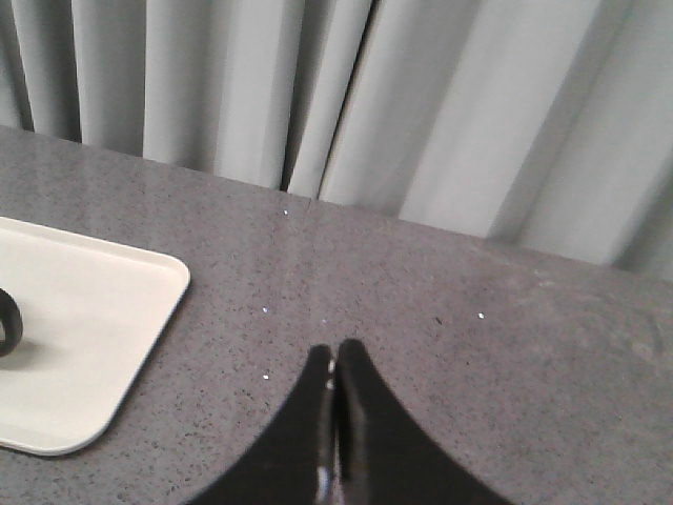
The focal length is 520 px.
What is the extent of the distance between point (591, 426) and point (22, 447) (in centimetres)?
44.5

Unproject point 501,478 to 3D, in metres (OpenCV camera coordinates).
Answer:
(0.128, 0.181, 0.398)

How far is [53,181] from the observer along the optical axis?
606 millimetres

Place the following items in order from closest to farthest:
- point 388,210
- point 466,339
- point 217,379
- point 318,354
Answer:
point 318,354 → point 217,379 → point 466,339 → point 388,210

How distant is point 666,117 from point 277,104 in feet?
1.49

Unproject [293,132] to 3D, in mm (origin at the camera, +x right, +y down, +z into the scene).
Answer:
(-51, -140, 669)

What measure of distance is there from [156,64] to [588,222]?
58.7 centimetres

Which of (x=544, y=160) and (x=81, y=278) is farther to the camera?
(x=544, y=160)

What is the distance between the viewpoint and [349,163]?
0.67 meters

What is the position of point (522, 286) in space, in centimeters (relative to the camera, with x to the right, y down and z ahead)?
(22.6, 5.5, 62.2)

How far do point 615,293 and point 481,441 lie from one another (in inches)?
13.36

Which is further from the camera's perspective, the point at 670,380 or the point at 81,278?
the point at 670,380

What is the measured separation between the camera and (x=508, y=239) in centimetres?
72.8

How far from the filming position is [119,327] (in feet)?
1.45

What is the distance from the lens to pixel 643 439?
1.507 ft

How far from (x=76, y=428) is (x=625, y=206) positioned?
2.130ft

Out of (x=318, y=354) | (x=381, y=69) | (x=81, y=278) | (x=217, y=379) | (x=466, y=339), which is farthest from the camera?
(x=381, y=69)

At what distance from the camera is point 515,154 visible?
0.64m

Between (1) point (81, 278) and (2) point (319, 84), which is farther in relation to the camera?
(2) point (319, 84)

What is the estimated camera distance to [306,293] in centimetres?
53.4

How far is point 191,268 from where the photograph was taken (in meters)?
0.53

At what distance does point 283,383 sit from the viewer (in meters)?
0.43

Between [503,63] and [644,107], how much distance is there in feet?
0.57
